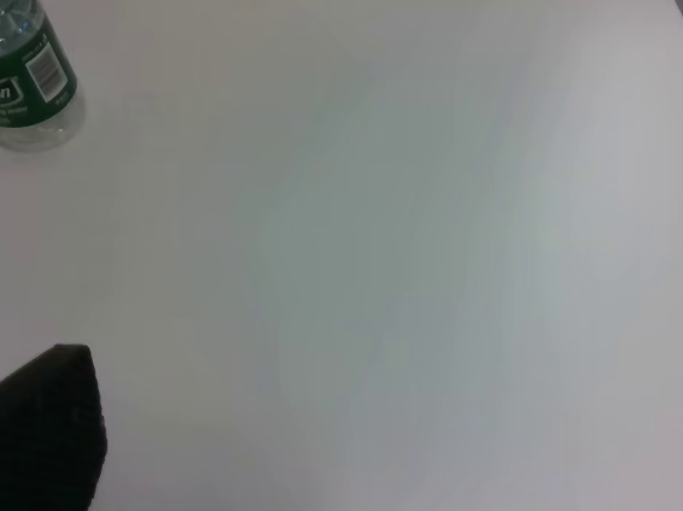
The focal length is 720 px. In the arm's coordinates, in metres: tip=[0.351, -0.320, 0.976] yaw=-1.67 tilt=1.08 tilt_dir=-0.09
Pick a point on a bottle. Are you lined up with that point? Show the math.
Bottle: pixel (30, 66)
Where the gripper would land if lowered vertically: below the picture
Gap right in the picture ≈ -0.189 m
Gap up in the picture ≈ 0.254 m
Picture right, in the arm's axes = (cos(yaw), sin(yaw)) = (cos(-1.67), sin(-1.67)) = (-0.099, -0.995)
Picture up, in the arm's axes = (-sin(yaw), cos(yaw)) = (0.995, -0.099)
Move = gap right × picture right + gap up × picture up = -0.189 × (-0.099, -0.995) + 0.254 × (0.995, -0.099) = (0.271, 0.163) m
New position = tip + move = (0.351, -0.320) + (0.271, 0.163) = (0.622, -0.157) m
Length of the move = √(0.271² + 0.163²) = 0.316 m
Lined up (within 0.02 m)? 0.316 ≥ 0.02, so no
